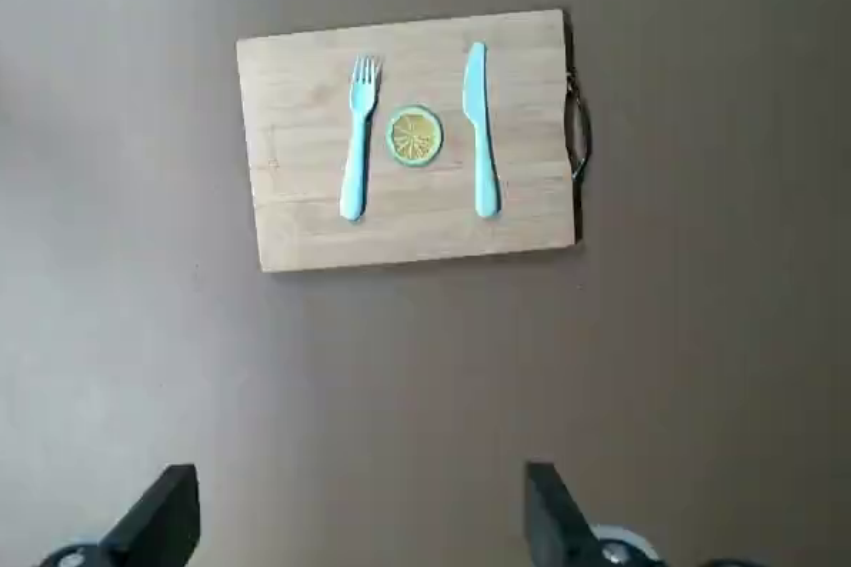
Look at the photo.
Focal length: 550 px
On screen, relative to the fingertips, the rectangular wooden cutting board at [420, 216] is higher.
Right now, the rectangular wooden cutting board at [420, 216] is 44 cm from the gripper tips.
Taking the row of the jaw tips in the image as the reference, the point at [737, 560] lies below it.
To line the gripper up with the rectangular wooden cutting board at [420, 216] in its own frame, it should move 3 cm to the right and 7 cm up.
